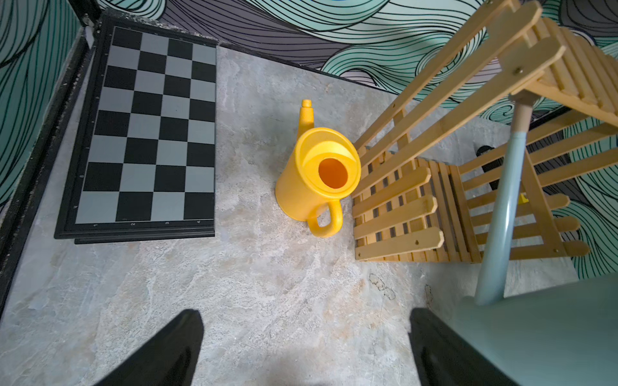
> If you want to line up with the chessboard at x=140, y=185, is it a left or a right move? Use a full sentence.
To grasp the chessboard at x=140, y=185, the jaws have to slide left.
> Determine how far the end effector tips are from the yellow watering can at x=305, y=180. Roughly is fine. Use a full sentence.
The straight-line distance between the gripper tips and the yellow watering can at x=305, y=180 is 179 millimeters.
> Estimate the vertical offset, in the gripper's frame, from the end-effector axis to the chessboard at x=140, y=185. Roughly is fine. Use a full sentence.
In the gripper's frame, the vertical correction needed to align with the chessboard at x=140, y=185 is 24 millimeters down.
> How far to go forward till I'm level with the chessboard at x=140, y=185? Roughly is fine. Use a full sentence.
Measured along the approach axis, the fingertips are short of the chessboard at x=140, y=185 by 187 millimeters.
